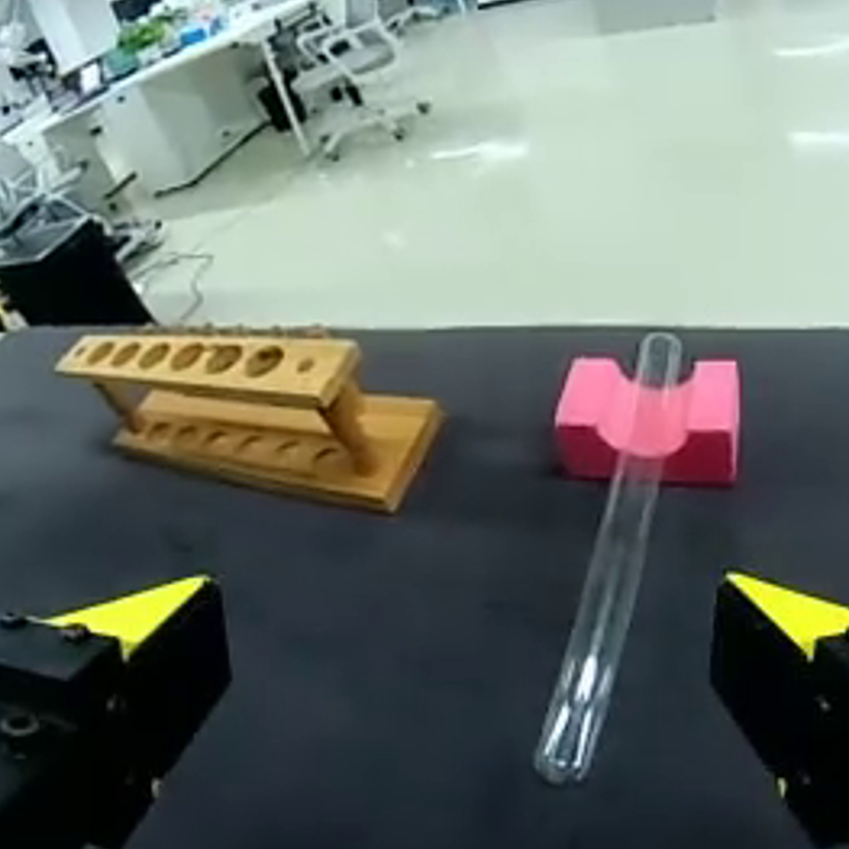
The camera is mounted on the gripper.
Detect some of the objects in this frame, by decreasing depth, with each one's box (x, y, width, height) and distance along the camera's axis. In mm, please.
1. white cabinet: [97, 45, 168, 149]; 3487 mm
2. wooden test tube rack: [55, 329, 387, 184]; 386 mm
3. pink block: [555, 358, 184, 126]; 275 mm
4. glass test tube: [536, 332, 145, 452]; 225 mm

